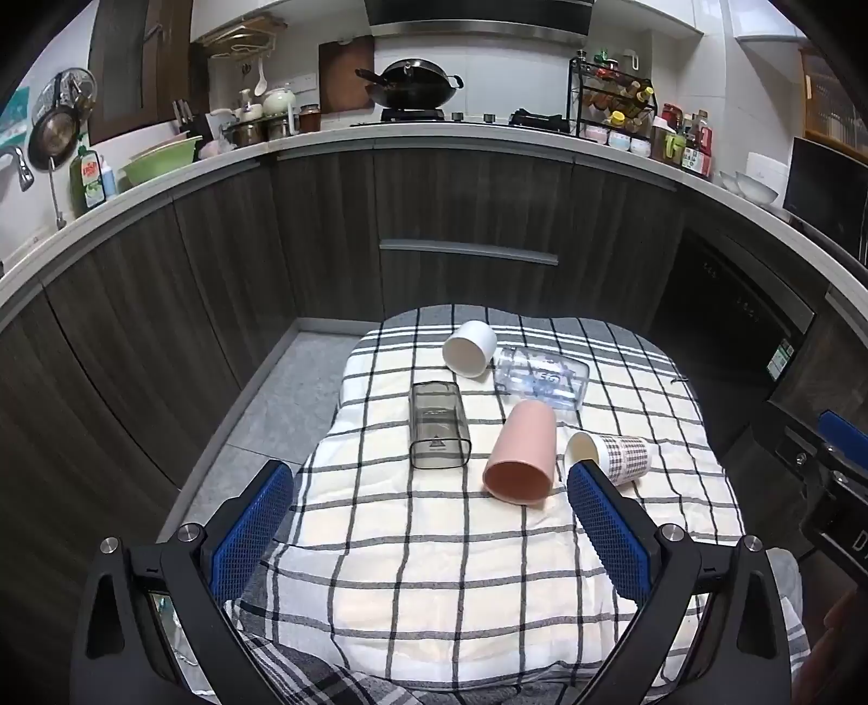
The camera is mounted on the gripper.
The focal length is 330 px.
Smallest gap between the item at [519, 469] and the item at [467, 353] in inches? 3.8
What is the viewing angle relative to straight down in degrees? 51
